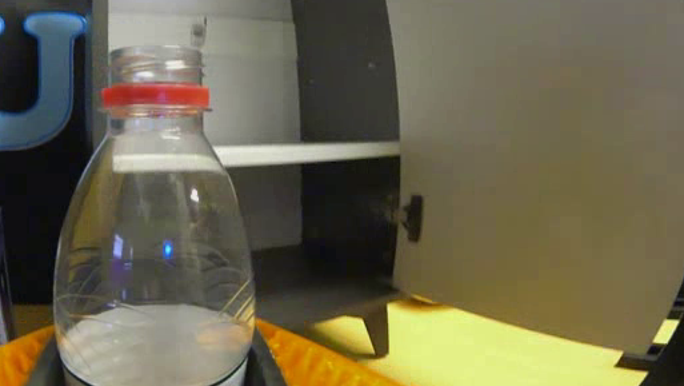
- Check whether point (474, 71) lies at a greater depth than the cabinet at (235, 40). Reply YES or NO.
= NO
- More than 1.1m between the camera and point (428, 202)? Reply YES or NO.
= NO
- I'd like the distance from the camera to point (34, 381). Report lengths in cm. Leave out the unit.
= 8.5
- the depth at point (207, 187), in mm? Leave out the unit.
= 106
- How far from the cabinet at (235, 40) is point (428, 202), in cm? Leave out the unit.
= 44.0
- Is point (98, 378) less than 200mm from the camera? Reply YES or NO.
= YES
